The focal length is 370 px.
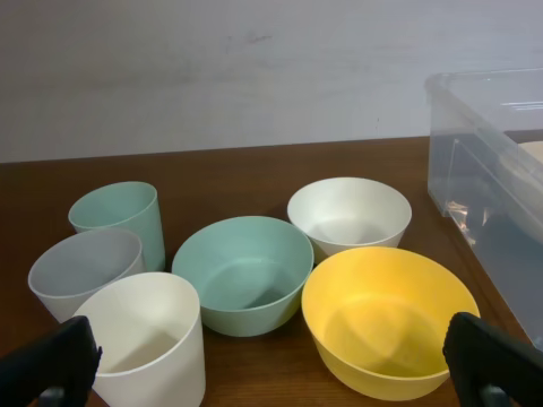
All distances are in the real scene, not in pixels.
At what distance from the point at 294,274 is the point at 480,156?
187 mm

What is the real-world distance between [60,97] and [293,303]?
0.538 metres

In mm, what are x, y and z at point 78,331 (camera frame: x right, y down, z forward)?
(-46, 31, 87)

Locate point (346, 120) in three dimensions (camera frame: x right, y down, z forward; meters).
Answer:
(0.123, -0.135, 0.597)

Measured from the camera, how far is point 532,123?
421 mm

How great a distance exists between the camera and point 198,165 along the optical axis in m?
0.582

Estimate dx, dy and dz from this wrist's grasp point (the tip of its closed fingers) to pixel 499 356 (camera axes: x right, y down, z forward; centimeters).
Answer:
(4.6, -0.3, -2.2)

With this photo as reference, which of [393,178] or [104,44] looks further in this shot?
[104,44]

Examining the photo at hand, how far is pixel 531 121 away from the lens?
1.378 ft

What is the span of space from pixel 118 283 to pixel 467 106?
314 millimetres

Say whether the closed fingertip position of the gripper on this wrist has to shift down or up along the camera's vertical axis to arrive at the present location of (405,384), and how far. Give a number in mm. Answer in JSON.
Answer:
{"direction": "down", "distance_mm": 71}

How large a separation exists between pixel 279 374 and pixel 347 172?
32.2 centimetres

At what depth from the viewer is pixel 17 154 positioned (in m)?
0.651

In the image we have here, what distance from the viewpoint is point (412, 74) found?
0.557 metres

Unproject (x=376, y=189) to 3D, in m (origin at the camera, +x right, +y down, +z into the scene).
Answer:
(0.114, -0.015, 0.398)

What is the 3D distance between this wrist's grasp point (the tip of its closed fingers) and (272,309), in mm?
177

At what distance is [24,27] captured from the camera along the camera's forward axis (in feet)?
1.786

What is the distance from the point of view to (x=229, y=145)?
628 millimetres

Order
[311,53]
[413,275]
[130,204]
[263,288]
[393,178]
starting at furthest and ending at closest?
[311,53], [393,178], [130,204], [263,288], [413,275]

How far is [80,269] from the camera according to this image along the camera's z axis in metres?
0.293

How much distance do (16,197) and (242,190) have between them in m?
0.342

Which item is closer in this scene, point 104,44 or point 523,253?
point 523,253

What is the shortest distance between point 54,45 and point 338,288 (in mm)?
554

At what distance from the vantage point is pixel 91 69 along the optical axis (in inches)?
22.51

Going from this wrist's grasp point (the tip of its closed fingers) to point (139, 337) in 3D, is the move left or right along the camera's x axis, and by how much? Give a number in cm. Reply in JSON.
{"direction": "left", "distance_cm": 9.4}

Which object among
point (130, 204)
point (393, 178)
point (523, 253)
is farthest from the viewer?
point (393, 178)
